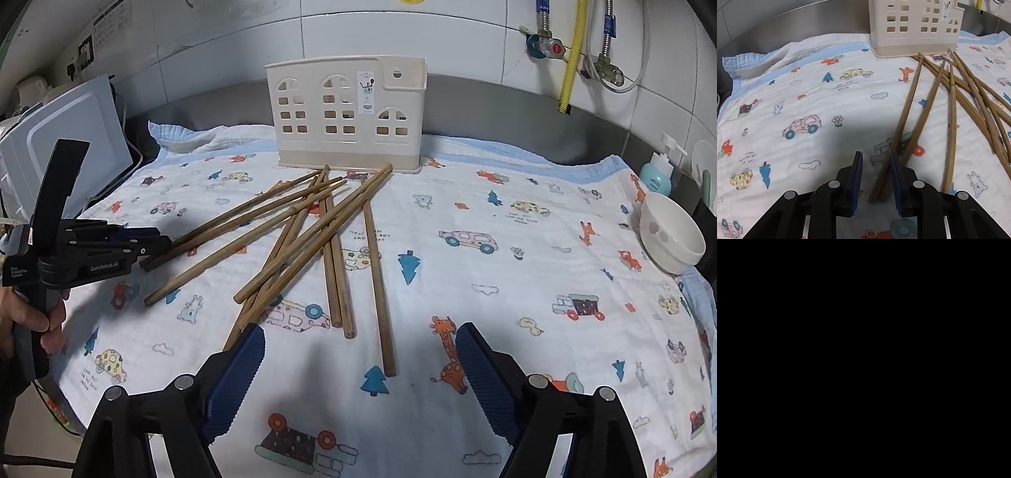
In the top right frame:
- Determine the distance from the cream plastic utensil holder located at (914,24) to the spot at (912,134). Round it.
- 19 cm
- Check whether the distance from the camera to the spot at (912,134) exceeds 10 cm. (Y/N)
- Y
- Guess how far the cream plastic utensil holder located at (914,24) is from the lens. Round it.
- 20 cm
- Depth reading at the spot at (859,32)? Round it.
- 30 cm
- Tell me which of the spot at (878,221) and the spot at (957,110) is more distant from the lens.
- the spot at (957,110)
